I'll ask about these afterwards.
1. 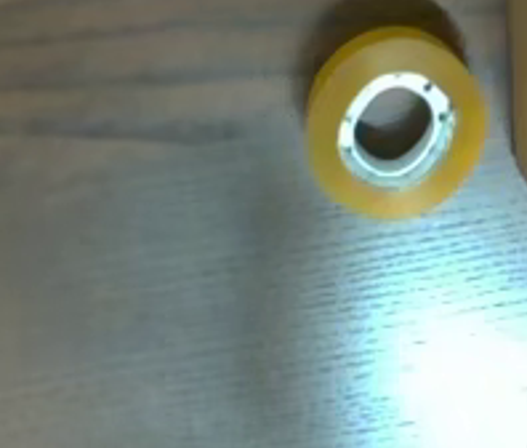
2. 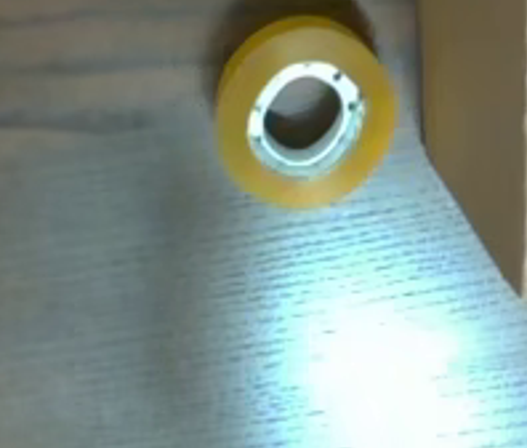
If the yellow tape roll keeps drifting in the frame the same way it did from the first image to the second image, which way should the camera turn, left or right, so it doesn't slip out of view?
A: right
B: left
B
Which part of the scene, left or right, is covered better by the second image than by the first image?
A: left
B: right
B
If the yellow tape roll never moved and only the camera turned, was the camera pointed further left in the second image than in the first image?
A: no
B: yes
A
